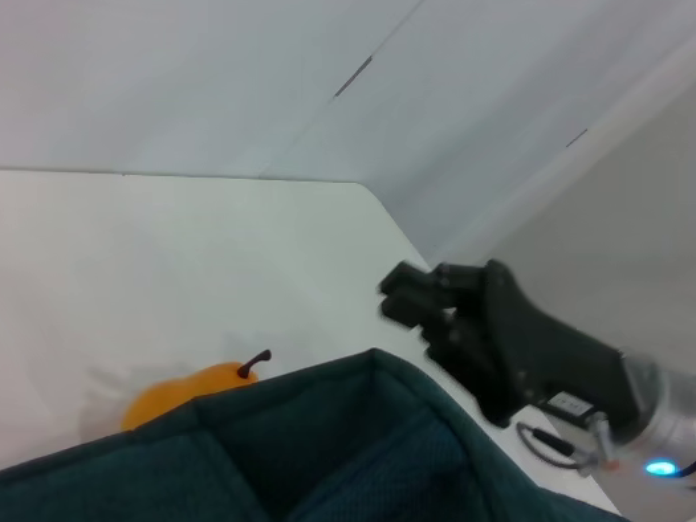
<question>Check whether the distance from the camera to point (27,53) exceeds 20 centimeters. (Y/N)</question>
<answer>Y.</answer>
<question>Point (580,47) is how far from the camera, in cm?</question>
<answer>94.4 centimeters.</answer>
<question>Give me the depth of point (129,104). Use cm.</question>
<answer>50.5 centimeters.</answer>
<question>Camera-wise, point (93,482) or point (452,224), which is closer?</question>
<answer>Point (93,482).</answer>
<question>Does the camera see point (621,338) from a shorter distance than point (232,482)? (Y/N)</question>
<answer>N.</answer>
